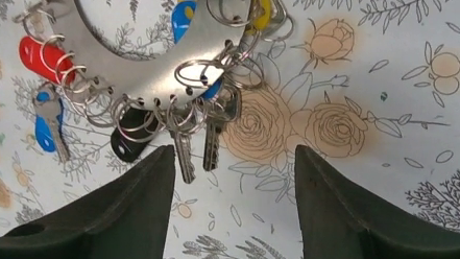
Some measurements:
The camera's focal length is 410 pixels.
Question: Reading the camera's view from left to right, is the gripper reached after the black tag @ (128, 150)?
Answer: yes

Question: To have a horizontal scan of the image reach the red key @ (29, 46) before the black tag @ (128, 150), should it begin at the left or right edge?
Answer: left

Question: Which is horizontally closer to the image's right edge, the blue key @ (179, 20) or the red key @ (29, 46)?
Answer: the blue key

